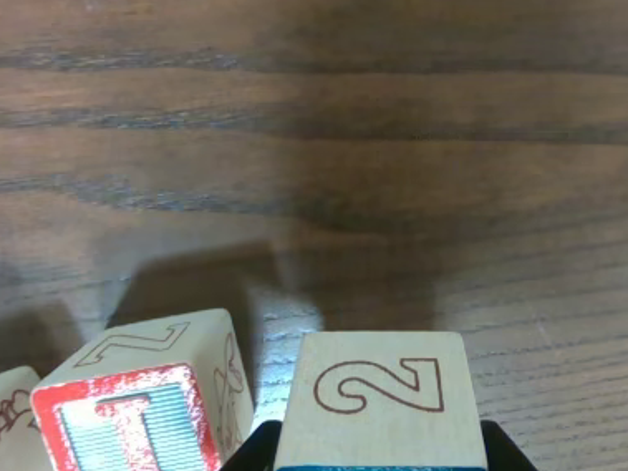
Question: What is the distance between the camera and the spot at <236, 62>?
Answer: 115 millimeters.

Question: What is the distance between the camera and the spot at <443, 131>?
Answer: 115 millimeters.

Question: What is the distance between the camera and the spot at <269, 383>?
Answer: 127 millimeters.

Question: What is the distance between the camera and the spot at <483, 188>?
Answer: 116 millimeters.

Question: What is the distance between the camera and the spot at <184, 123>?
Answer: 118 millimeters.

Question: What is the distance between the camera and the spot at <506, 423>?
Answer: 126 millimeters.

